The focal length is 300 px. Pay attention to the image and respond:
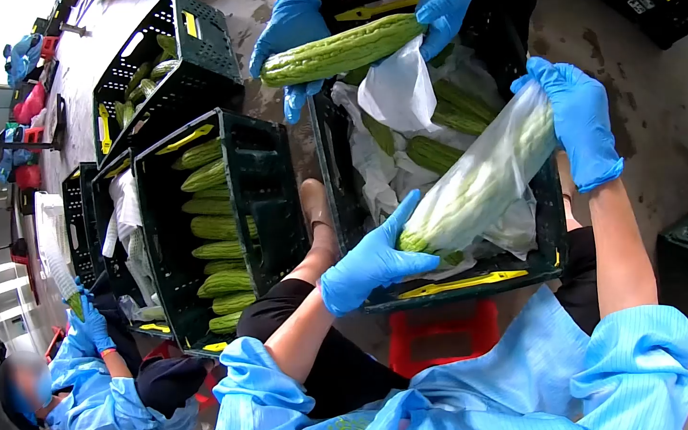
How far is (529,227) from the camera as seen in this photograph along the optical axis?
20.64 inches

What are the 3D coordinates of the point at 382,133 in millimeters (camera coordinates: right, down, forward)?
(80, -176, 617)

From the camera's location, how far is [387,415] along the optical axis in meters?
0.23

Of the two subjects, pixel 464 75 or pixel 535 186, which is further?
pixel 464 75

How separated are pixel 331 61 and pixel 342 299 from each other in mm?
274

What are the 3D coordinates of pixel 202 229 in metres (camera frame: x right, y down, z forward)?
(-0.446, 0.047, 0.848)

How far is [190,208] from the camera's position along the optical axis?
0.84 m

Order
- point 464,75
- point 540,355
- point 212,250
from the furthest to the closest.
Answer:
1. point 212,250
2. point 464,75
3. point 540,355

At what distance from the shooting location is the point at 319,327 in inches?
14.00

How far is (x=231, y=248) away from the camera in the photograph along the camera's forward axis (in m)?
0.81

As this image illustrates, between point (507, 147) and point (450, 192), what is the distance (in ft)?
0.27

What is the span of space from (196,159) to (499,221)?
0.77 metres

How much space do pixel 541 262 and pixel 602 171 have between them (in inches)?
13.48

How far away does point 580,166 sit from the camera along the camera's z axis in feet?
0.68

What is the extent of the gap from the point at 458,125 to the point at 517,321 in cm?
42.4

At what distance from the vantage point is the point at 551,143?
238mm

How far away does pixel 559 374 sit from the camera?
27.2cm

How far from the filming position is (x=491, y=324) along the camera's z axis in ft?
2.05

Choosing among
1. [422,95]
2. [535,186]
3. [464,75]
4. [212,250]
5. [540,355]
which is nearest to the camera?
[422,95]

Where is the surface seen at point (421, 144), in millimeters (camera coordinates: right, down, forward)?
(164, -150, 600)

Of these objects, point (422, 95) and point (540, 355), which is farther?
point (540, 355)

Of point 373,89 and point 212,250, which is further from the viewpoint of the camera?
point 212,250

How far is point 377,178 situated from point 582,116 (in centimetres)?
42.6
